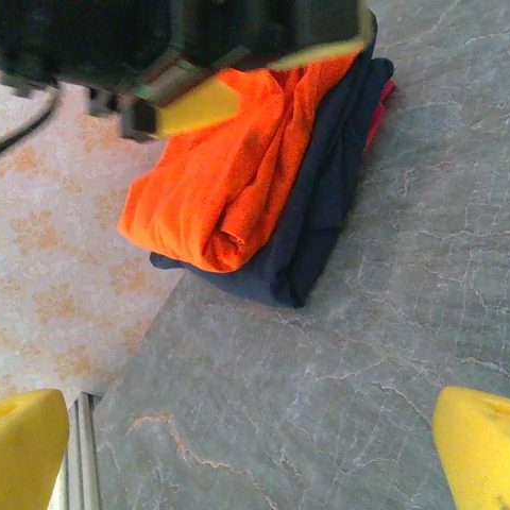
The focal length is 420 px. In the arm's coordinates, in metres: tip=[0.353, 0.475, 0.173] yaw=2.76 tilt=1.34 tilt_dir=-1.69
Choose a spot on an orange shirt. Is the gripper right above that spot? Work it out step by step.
Orange shirt: pixel (223, 181)
Where the gripper would land: right of the image
Gap right in the image ≈ -0.072 m
Gap up in the image ≈ 0.193 m
Image right, in the arm's axes = (cos(yaw), sin(yaw)) = (cos(2.76), sin(2.76)) = (-0.928, 0.372)
Image up, in the arm's axes = (-sin(yaw), cos(yaw)) = (-0.372, -0.928)
Move = gap right × image right + gap up × image up = -0.072 × (-0.928, 0.372) + 0.193 × (-0.372, -0.928) = (-0.005, -0.206) m
Target = tip + move = (0.353, 0.475) + (-0.005, -0.206) = (0.348, 0.269) m
Length of the move = √((-0.005)² + (-0.206)²) = 0.206 m
Lined up (within 0.02 m)? 0.206 ≥ 0.02, so no
